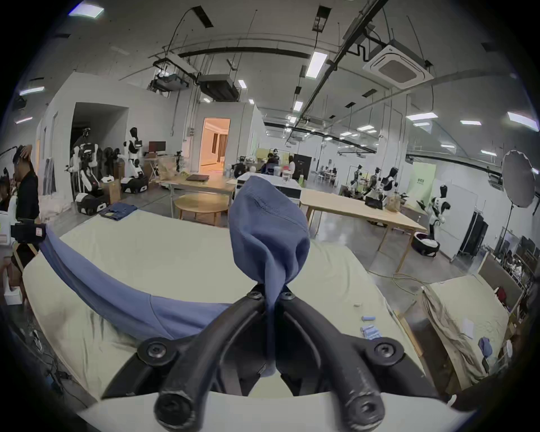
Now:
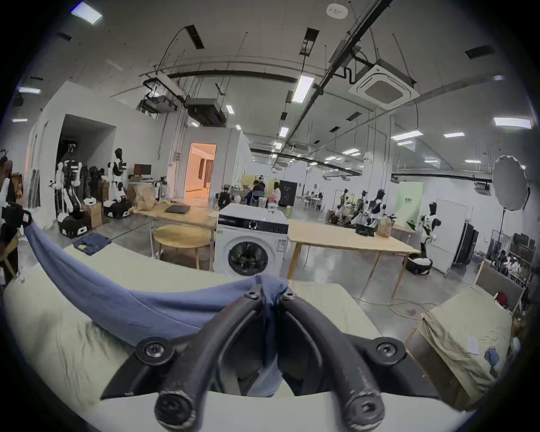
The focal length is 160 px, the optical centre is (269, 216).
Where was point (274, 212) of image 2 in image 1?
[288, 180]
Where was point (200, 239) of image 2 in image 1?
[219, 205]
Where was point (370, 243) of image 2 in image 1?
[378, 214]
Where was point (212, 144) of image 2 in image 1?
[226, 119]
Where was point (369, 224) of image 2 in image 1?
[380, 200]
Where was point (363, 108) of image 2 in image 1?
[378, 86]
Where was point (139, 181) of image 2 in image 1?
[155, 157]
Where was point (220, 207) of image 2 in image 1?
[236, 176]
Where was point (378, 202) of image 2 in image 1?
[390, 180]
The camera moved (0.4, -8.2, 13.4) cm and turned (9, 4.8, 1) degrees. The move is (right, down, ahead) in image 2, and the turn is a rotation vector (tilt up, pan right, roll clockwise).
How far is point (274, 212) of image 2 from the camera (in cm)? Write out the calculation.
Same point in image 1: (288, 180)
Lens distortion: small
Without the rotation = (288, 180) rotated by (-9, -4.8, -1) degrees = (274, 206)
Parallax in y = 206 − 212 = -6 px, too small to triangulate
Depth ≈ 161.8 cm
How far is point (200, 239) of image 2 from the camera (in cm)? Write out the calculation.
Same point in image 1: (219, 205)
Lens distortion: small
Without the rotation = (219, 205) rotated by (-9, -4.8, -1) degrees = (204, 231)
Parallax in y = 231 − 239 = -8 px, too small to triangulate
Depth ≈ 164.3 cm
